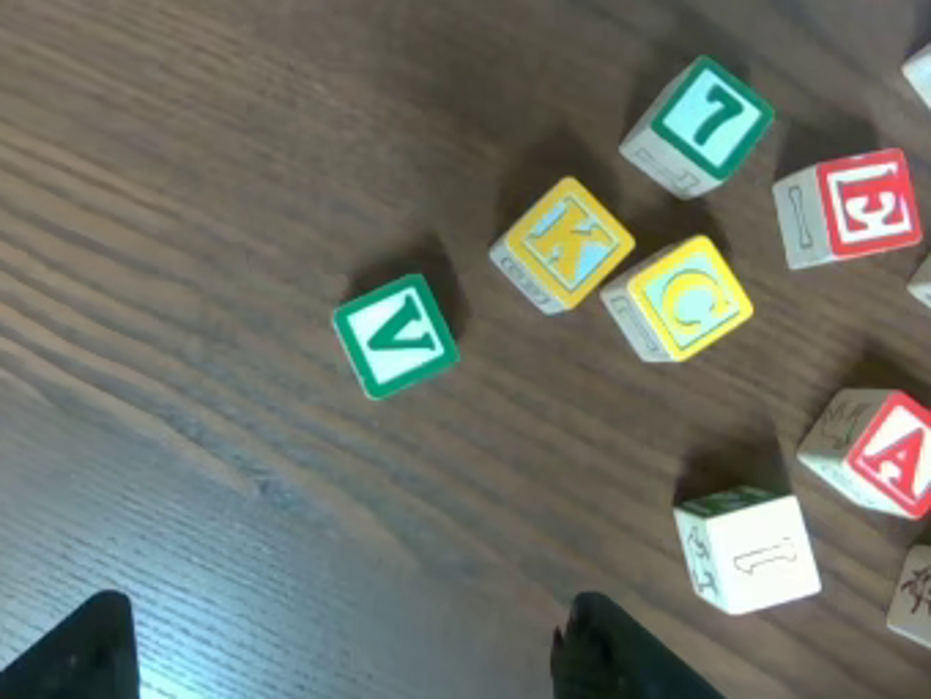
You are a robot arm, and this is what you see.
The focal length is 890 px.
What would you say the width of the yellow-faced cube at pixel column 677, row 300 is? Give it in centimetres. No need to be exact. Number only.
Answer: 4
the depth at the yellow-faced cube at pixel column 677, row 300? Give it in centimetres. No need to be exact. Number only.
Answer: 27
